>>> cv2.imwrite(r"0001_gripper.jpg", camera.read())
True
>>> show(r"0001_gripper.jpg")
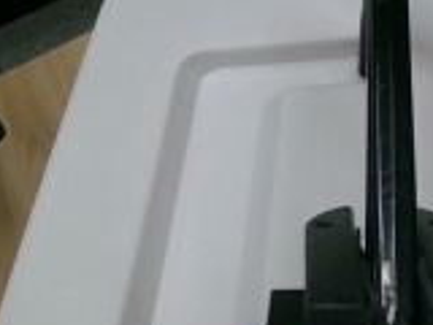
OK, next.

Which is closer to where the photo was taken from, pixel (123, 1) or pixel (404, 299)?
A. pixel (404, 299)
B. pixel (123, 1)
A

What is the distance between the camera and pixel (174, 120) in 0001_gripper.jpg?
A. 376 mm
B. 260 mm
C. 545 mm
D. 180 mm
D

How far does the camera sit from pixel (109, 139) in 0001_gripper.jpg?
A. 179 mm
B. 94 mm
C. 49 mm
A

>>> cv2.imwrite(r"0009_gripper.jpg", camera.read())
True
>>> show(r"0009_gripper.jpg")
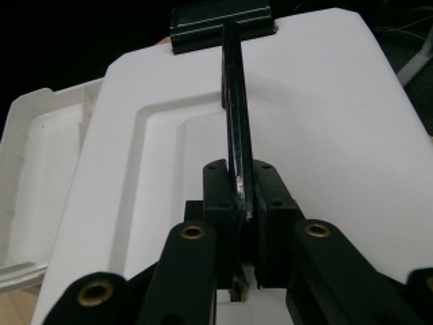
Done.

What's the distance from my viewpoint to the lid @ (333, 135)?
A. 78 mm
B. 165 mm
B

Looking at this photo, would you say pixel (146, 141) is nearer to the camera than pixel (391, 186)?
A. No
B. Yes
A

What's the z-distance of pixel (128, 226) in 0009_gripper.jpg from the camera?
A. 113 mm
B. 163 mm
B

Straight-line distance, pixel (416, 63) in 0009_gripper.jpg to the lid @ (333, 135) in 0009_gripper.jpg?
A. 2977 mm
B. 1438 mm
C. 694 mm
B

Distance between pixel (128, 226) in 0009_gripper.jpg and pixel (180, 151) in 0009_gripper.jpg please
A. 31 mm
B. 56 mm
B

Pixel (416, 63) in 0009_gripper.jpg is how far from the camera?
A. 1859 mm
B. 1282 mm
B

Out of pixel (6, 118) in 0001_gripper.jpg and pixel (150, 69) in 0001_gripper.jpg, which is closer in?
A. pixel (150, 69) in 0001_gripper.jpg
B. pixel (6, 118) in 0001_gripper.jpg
A

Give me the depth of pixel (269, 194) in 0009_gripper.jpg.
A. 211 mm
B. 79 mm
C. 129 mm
B

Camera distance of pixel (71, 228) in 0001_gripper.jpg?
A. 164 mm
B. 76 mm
A

